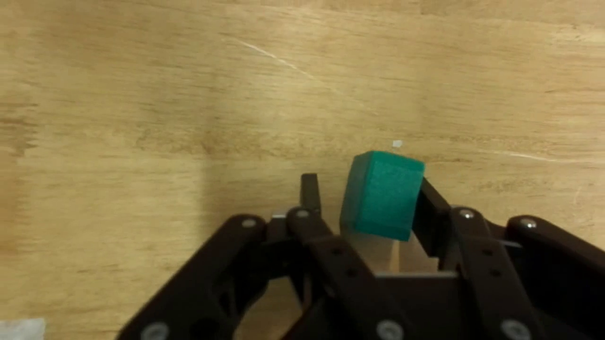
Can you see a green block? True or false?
True.
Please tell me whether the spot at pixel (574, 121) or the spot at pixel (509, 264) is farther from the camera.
spot at pixel (574, 121)
